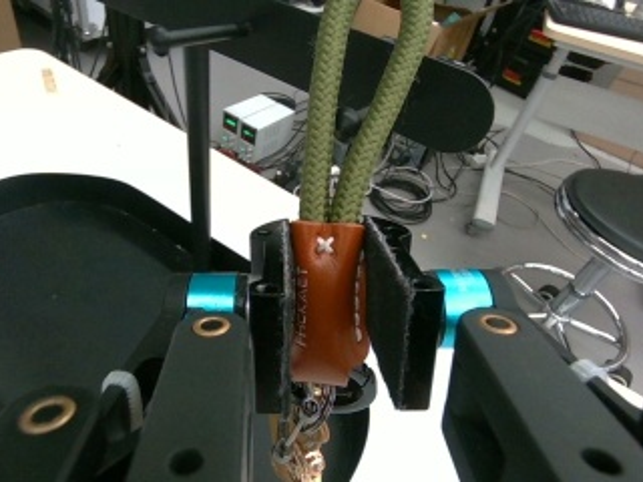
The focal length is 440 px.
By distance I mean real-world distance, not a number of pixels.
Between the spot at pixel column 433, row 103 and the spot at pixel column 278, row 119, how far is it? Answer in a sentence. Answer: From the spot at pixel column 278, row 119 to the spot at pixel column 433, row 103 it is 145 centimeters.
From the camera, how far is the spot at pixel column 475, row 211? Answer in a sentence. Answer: From the lens, the spot at pixel column 475, row 211 is about 149 centimeters away.
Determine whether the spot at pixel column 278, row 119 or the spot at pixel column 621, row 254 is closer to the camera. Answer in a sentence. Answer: Of the spot at pixel column 278, row 119 and the spot at pixel column 621, row 254, the shallower in depth is the spot at pixel column 621, row 254.
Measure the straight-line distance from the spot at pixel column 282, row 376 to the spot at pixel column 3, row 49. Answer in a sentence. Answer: The distance separating the spot at pixel column 282, row 376 and the spot at pixel column 3, row 49 is roughly 195 centimeters.
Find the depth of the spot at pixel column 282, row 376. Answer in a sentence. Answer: The spot at pixel column 282, row 376 has a depth from the camera of 8 centimeters.
